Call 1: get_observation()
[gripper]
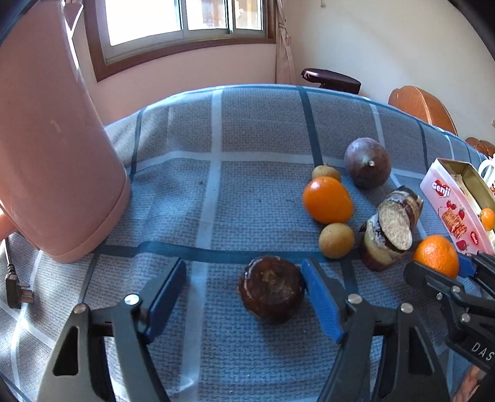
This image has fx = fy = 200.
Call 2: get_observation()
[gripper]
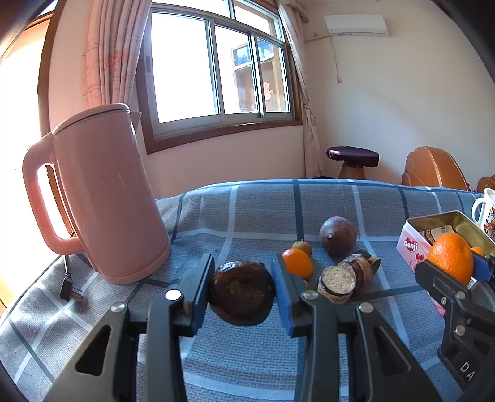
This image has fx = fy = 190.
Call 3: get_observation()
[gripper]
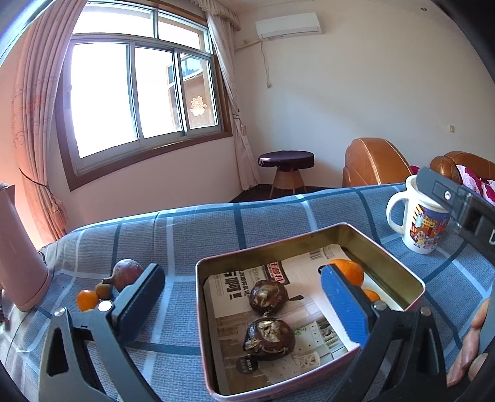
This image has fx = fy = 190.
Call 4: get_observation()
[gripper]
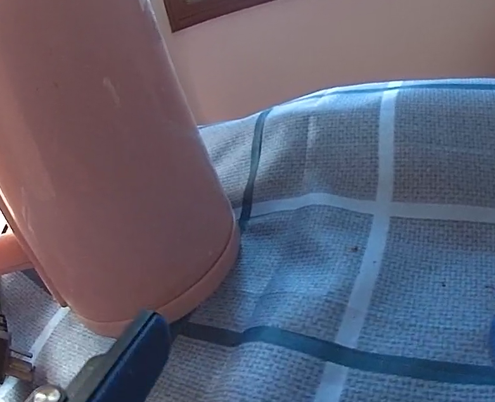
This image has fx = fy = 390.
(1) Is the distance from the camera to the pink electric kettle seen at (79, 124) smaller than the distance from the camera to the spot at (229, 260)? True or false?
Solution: true
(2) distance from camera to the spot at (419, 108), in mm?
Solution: 241 millimetres.
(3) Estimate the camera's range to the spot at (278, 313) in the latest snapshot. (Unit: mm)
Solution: The depth is 190 millimetres.
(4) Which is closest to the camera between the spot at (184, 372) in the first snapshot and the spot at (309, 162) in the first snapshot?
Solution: Pretty sure it's the spot at (184, 372) in the first snapshot.
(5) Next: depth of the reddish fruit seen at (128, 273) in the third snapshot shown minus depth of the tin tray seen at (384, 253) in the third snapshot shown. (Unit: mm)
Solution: It's 32 millimetres farther away.
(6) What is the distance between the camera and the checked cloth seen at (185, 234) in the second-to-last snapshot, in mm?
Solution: That's 266 millimetres.
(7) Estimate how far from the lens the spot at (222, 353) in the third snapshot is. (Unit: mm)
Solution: It's about 136 millimetres away.
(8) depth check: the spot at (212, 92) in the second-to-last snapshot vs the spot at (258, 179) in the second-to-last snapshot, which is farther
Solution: The spot at (258, 179) in the second-to-last snapshot is the more distant one.
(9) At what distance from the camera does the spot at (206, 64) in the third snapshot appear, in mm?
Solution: I'd estimate 1686 millimetres.
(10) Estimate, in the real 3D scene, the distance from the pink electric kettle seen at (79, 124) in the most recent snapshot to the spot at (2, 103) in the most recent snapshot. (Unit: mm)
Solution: approx 43 millimetres
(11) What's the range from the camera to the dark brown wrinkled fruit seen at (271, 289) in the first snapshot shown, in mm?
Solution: Roughly 93 millimetres from the viewpoint.
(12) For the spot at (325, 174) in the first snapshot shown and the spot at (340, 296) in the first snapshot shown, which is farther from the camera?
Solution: My answer is the spot at (325, 174) in the first snapshot shown.
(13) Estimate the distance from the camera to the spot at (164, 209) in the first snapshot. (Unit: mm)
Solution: Approximately 154 millimetres.
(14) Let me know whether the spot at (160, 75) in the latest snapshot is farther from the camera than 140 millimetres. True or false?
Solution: true
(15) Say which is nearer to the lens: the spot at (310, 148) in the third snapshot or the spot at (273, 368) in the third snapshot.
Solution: the spot at (273, 368) in the third snapshot
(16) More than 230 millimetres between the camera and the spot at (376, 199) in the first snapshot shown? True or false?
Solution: false
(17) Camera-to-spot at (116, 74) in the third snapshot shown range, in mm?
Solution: The depth is 863 millimetres.
